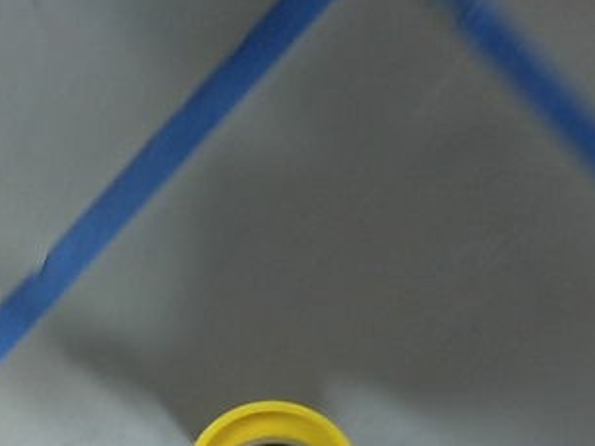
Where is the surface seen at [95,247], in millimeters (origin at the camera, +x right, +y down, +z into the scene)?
(-53, 6, 236)

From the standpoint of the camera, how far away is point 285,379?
9.48 inches

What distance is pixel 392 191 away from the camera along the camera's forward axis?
237mm

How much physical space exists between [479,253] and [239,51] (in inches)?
3.16

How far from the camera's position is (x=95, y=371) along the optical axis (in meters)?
0.24

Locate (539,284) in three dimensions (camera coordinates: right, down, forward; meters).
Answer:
(0.062, 0.016, 0.240)

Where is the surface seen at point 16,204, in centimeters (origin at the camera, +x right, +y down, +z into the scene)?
(-7.4, -0.5, 23.5)

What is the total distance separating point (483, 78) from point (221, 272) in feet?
0.27

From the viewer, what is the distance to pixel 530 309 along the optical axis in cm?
24.0

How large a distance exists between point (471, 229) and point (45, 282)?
112mm

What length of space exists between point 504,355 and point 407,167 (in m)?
0.06

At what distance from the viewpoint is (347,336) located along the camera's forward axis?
0.788 ft

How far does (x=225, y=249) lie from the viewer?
0.24m

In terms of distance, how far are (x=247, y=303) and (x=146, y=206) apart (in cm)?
3.7

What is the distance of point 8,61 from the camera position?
9.14 inches

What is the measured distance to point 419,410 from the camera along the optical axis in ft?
0.79

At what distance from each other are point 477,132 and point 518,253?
33 millimetres

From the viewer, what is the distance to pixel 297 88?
234 mm
